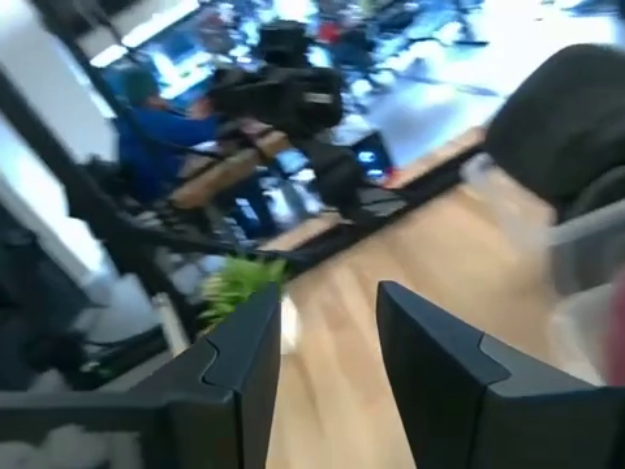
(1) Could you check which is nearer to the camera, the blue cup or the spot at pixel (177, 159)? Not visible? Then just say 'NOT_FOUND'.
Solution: NOT_FOUND
